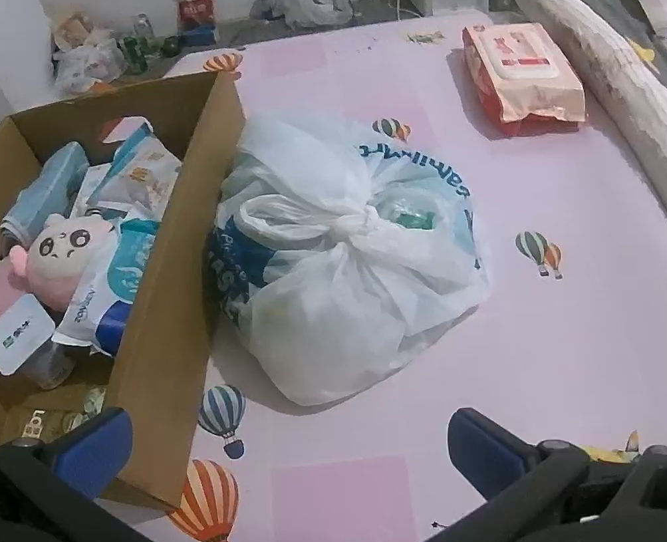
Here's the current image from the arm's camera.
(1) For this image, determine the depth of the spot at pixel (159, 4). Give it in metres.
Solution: About 1.658 m from the camera.
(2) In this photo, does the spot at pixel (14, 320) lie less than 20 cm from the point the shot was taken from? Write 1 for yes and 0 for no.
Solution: 0
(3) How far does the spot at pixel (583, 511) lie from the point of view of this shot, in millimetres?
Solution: It's 77 mm away.
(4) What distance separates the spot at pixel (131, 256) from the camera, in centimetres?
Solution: It's 36.7 cm away.
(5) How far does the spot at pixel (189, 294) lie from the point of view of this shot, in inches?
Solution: That's 13.4 in.
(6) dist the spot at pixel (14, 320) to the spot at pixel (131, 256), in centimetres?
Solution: roughly 11.9 cm
